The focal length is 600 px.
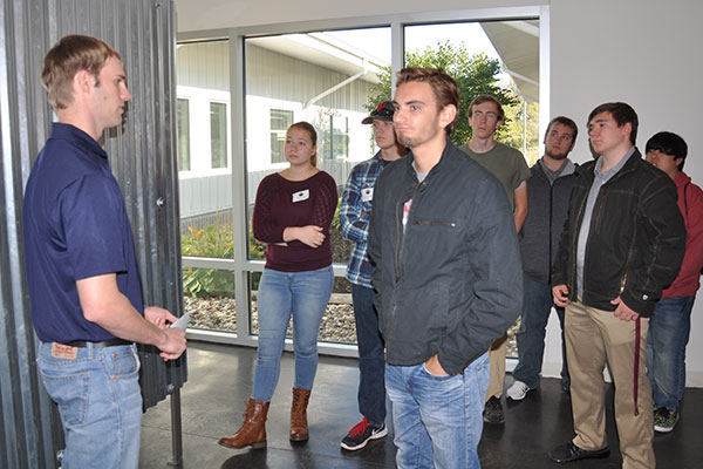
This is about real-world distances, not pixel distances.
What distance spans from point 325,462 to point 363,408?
0.42 m

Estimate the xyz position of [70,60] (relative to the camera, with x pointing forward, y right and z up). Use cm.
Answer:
(175, -82, 51)

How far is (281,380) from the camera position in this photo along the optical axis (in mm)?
4805

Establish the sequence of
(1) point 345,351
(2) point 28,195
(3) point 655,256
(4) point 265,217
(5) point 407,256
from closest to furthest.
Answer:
(2) point 28,195 → (5) point 407,256 → (3) point 655,256 → (4) point 265,217 → (1) point 345,351

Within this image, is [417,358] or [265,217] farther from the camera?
[265,217]

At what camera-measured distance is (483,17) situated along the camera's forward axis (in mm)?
4875

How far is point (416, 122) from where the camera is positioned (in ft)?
6.82

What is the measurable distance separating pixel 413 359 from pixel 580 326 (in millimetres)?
1618

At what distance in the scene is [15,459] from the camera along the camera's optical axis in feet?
7.04

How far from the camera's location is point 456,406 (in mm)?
2039

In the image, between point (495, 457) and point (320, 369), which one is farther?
point (320, 369)

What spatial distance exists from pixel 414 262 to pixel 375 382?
5.63 feet

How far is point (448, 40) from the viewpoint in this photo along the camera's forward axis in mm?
5094

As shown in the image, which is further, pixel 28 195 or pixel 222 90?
pixel 222 90

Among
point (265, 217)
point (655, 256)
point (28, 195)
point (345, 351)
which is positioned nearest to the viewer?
point (28, 195)

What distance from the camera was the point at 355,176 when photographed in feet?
11.5

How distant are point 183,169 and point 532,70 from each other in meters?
3.42

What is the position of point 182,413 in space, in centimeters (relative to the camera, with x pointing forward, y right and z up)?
(416, -118, -124)

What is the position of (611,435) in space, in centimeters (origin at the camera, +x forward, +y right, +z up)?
(375, 162, -126)

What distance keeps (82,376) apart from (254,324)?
4134 mm

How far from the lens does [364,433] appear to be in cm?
360

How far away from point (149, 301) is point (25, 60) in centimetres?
128

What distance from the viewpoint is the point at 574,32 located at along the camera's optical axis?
4.64 m
